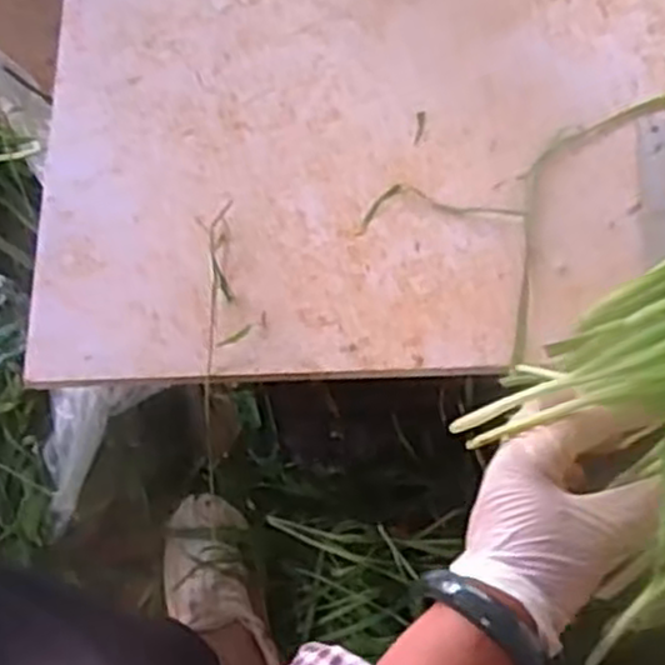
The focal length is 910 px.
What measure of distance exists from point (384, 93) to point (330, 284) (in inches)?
7.45

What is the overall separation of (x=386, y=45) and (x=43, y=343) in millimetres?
384

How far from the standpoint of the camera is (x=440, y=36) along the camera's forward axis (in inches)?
31.72

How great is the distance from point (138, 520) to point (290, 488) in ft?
0.520

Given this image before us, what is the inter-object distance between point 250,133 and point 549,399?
1.356ft

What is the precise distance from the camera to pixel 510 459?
1.385 feet

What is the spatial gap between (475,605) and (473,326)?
1.048 ft

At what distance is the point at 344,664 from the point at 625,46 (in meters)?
0.635

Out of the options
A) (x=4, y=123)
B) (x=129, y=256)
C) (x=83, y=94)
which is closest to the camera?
(x=129, y=256)

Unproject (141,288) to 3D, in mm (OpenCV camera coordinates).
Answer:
(-143, -32, 691)

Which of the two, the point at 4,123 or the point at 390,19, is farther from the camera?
the point at 4,123

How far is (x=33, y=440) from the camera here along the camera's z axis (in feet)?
2.545

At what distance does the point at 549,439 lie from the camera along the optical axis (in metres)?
0.417

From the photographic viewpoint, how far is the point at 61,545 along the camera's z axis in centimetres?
76.8

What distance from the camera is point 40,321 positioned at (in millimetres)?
679

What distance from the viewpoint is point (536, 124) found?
75.3 cm

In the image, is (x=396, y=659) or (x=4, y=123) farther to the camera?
(x=4, y=123)

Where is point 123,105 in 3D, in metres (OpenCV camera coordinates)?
(-0.174, -0.186, 0.784)

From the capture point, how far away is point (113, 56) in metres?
0.808

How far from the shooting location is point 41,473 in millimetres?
757

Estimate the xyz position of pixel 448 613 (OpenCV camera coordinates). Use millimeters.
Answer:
(51, 123, 390)

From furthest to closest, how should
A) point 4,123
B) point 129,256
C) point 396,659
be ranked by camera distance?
point 4,123, point 129,256, point 396,659

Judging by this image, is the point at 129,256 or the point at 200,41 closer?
the point at 129,256
